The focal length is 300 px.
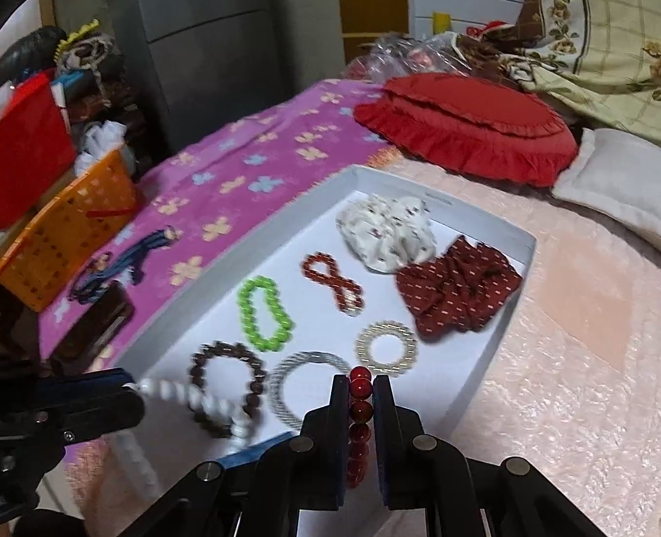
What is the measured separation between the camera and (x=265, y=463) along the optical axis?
6.4cm

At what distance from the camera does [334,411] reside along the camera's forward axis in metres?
0.09

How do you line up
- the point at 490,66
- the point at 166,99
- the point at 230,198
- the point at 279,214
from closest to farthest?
the point at 279,214
the point at 230,198
the point at 490,66
the point at 166,99

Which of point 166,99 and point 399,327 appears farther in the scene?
point 166,99

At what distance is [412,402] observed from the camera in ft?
0.55

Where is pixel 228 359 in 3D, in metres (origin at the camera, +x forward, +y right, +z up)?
(0.207, -0.076, -0.065)

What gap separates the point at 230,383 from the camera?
0.19m

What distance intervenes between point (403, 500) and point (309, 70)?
1.75m

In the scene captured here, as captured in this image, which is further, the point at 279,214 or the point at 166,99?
the point at 166,99

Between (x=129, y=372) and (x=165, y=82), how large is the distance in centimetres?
107.9

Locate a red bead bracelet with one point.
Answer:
(360,426)

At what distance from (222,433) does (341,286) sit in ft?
0.46

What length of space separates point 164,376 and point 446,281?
228 millimetres

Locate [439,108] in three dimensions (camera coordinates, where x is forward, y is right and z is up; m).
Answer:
(0.344, 0.139, 0.219)

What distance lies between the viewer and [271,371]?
19.5cm

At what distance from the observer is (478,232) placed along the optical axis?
0.26m

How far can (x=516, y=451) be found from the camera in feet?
0.45

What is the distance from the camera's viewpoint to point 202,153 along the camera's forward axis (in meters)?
0.52
